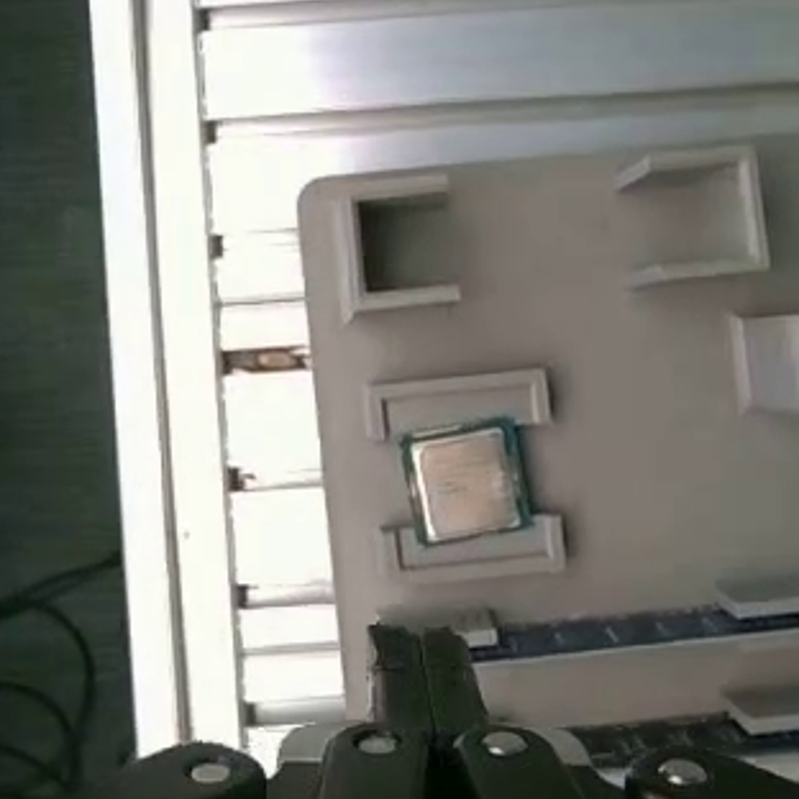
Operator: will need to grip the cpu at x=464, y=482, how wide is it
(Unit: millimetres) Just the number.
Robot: 37
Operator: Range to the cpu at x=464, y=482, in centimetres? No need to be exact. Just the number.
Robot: 33
